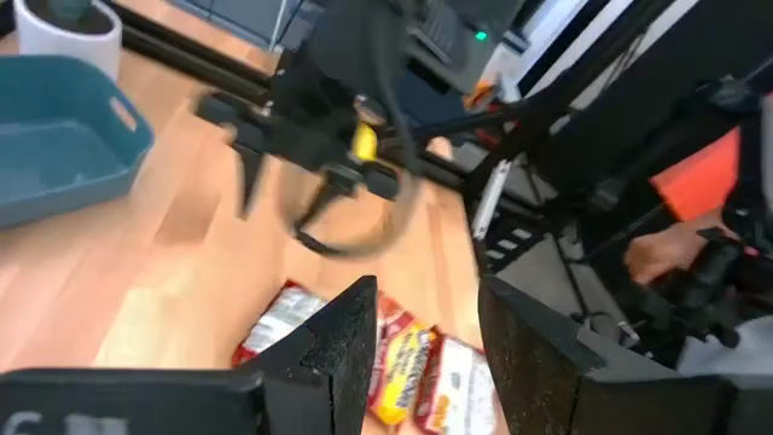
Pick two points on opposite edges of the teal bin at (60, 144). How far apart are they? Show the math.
True size ≈ 16.1 cm
Opposite edges: (76, 58), (76, 209)
Size in pixels = 209 - 58 = 151 px
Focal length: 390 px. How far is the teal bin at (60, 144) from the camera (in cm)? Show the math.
Depth = focal length · true size / size in pixels = 390 · 16.1 / 151 = 41.6 cm
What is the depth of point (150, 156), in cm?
48.2
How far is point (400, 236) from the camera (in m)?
0.624
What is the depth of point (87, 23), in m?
0.457
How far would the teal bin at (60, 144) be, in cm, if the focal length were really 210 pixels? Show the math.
Depth = focal length · true size / size in pixels = 210 · 16.1 / 151 = 22.4 cm
